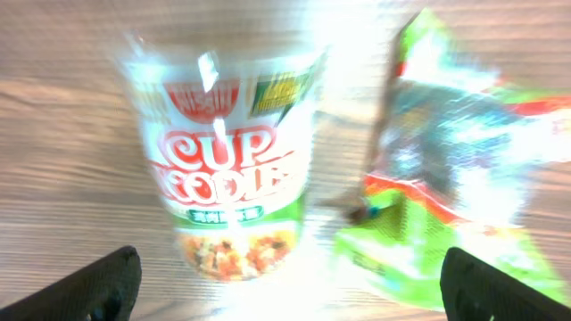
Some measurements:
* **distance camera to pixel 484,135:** 6.9 inches.
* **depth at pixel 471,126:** 7.0 inches.
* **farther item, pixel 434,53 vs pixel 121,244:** Pixel 121,244.
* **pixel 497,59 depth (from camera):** 7.3 inches.
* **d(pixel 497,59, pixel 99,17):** 9.7 inches.
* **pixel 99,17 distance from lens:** 6.5 inches.
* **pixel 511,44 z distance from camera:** 7.2 inches.
